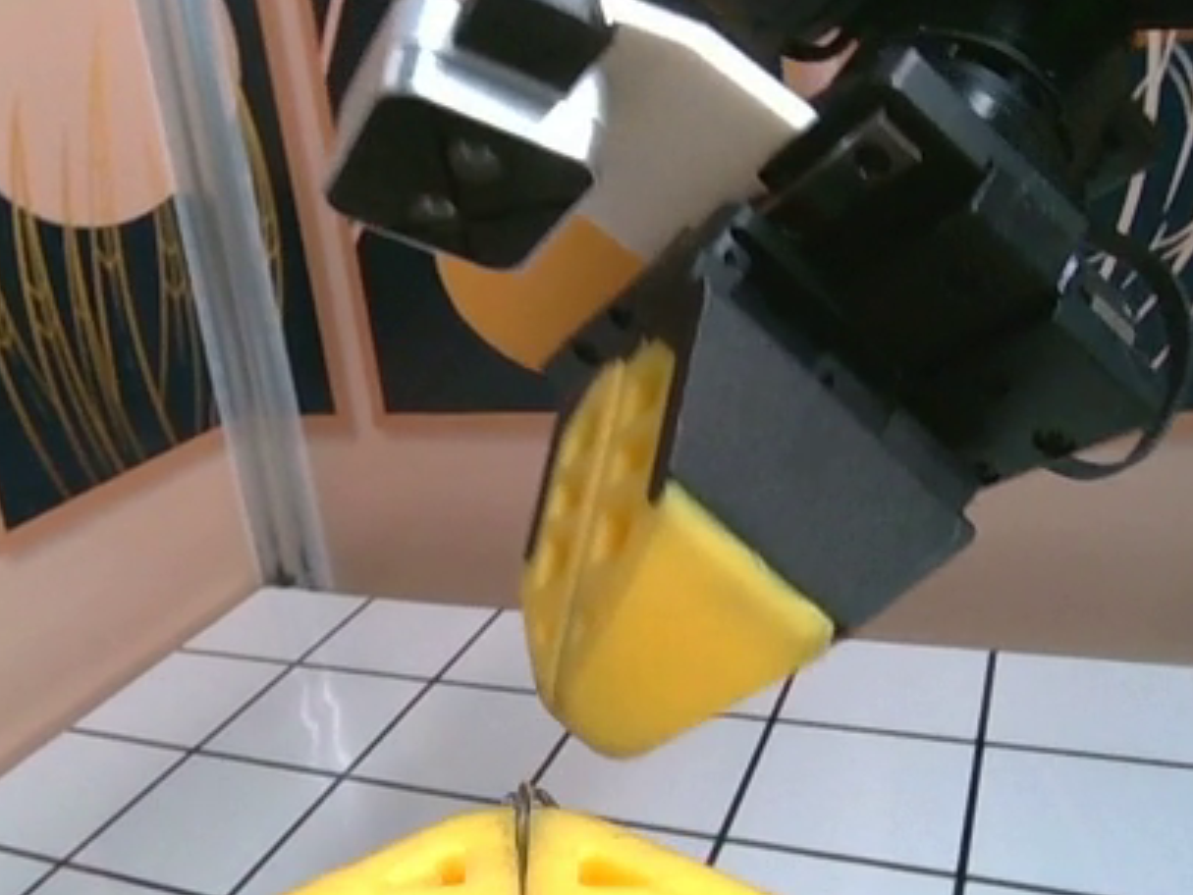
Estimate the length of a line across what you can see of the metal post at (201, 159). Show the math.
Actual size: about 5.5 cm
Edge pixels: (170, 166), (245, 151)
Apparent size = sqrt((245 - 170)^2 + (166 - 151)^2) = 76 px
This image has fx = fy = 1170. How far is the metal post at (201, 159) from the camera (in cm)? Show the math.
Depth = focal length * actual size / apparent size = 1170 * 5.5 / 76 = 84.7 cm
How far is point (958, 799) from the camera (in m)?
0.517
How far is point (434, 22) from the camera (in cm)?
18.9
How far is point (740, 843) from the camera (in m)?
0.511
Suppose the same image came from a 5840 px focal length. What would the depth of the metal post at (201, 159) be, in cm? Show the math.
Depth = focal length * actual size / apparent size = 5840 * 5.5 / 76 = 422.6 cm
